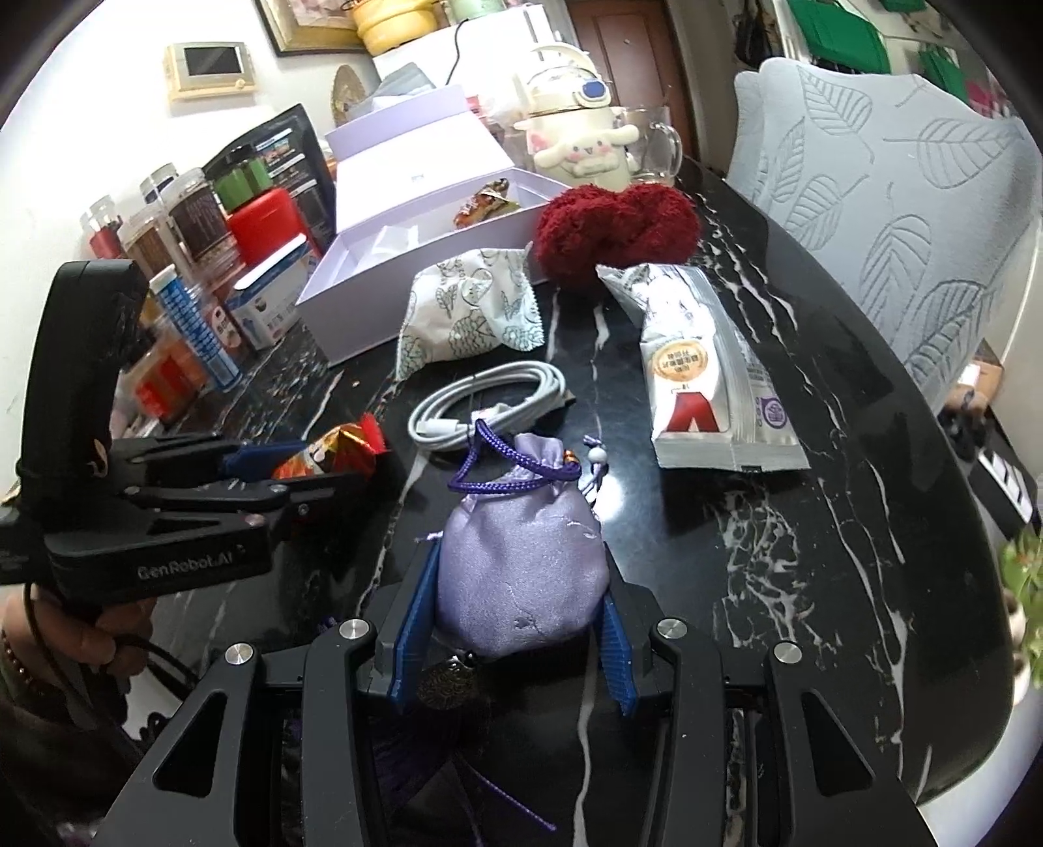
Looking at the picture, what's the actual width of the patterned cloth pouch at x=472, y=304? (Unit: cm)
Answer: Something like 7.5 cm.
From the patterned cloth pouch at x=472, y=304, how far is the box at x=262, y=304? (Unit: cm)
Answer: ~28.7 cm
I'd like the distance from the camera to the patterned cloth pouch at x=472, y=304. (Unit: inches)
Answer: The patterned cloth pouch at x=472, y=304 sits about 8.1 in away.
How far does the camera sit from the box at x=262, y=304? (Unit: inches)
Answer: Looks like 13.5 in.
